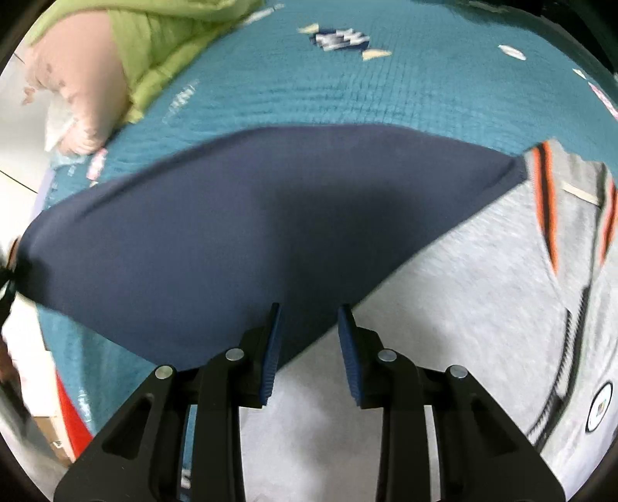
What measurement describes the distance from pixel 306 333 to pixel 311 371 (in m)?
0.024

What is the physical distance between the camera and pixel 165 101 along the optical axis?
0.295 meters

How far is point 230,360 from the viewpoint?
0.074 meters

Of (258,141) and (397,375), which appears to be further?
(258,141)

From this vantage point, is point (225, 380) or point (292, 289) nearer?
point (225, 380)

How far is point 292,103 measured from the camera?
199 millimetres

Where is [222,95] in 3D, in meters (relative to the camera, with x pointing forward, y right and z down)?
(0.239, -0.111, -0.199)

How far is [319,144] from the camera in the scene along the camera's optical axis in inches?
6.72

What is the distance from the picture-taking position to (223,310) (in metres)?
0.151

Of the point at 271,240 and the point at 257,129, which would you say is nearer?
the point at 271,240

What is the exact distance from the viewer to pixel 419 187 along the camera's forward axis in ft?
0.445

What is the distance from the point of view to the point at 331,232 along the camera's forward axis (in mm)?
147

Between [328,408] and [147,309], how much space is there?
0.164 meters

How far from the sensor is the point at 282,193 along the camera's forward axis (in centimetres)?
16.4

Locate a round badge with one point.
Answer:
(598, 405)

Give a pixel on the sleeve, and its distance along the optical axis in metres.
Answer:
[251,208], 0.166 metres

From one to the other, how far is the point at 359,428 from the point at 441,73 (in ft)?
1.017

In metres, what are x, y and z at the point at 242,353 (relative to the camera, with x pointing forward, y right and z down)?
(0.078, -0.024, 0.036)

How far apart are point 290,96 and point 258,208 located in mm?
133
